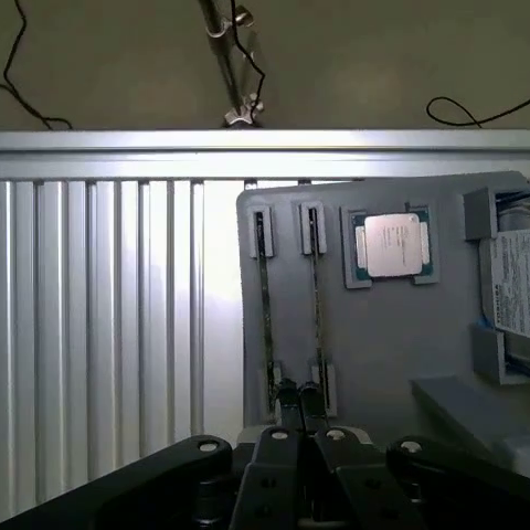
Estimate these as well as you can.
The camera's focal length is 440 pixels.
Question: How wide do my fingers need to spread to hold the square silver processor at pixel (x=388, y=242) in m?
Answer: 0.043 m

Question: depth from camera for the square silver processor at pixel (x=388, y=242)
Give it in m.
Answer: 0.294 m

